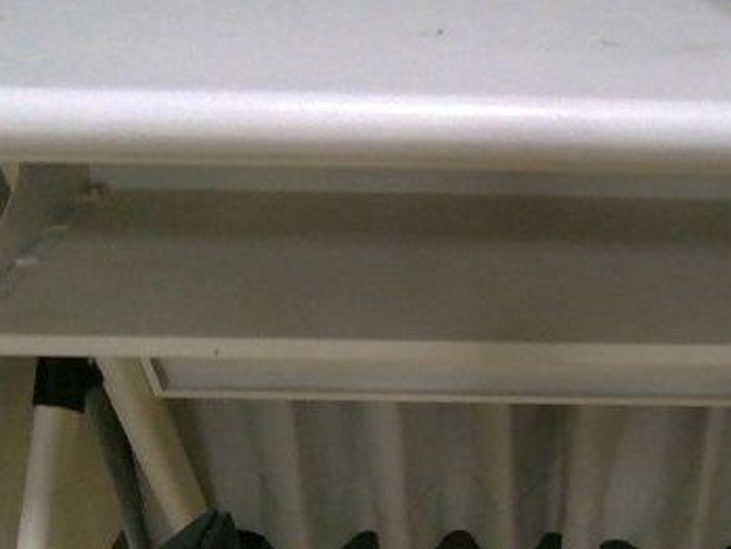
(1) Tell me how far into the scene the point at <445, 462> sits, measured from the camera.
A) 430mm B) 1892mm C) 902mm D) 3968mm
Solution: C) 902mm
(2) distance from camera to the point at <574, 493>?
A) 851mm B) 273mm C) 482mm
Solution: A) 851mm
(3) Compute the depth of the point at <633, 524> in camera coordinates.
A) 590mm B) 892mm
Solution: B) 892mm
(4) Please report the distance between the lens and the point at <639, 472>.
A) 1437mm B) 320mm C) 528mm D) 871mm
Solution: D) 871mm
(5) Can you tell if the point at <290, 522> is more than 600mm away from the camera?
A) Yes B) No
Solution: A) Yes
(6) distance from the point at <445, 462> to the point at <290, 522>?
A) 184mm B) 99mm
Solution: A) 184mm
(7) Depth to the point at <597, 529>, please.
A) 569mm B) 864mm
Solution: B) 864mm
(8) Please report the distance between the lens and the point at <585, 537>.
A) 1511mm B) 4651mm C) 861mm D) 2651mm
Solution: C) 861mm
